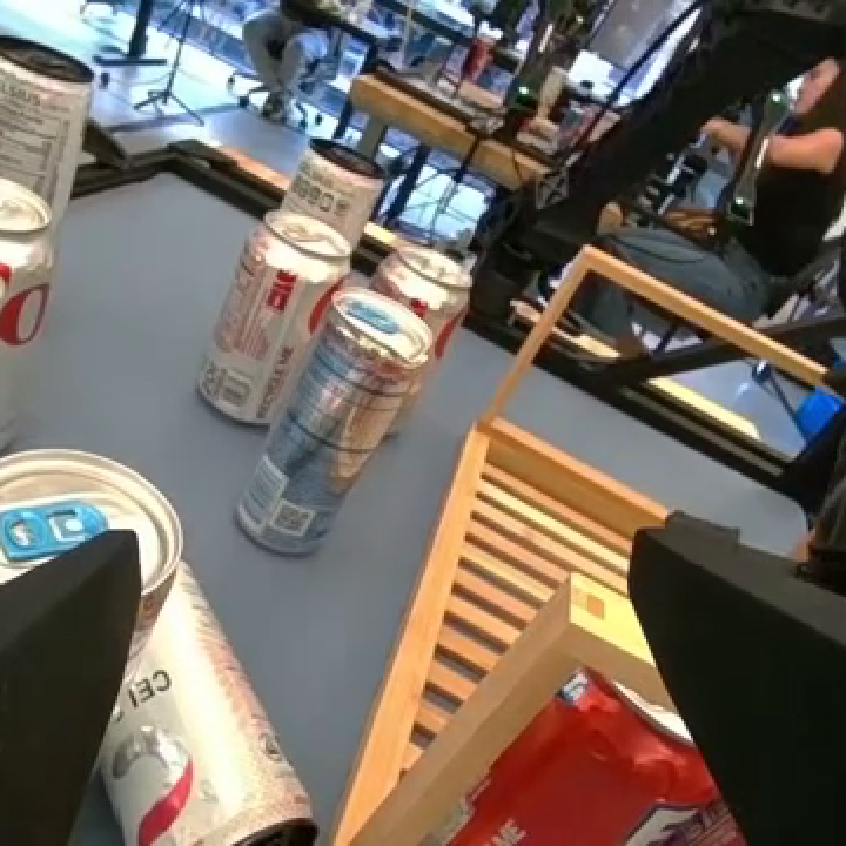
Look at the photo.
When shrinking the frame from the right edge only, which survives the crop longest, the red can located at 598,779 or the blue-topped can located at 50,497? Answer in JSON.
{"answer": "the blue-topped can"}
Suppose the image is cut in two down the middle and only the right piece is saved. Is the blue-topped can located at 50,497 in the saved piece? Answer in JSON.
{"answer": "no"}
If the box drawn around the red can located at 598,779 is expanded until it covers the slim blue-and-silver can located at 372,344 too, which vertical edge of the box stays where it was, the left or right one? Answer in JSON.
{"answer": "right"}
In a camera frame with z pointing forward, is the z-offset from the slim blue-and-silver can located at 372,344 to the blue-topped can located at 50,497 negative or positive? Answer in JSON.
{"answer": "negative"}
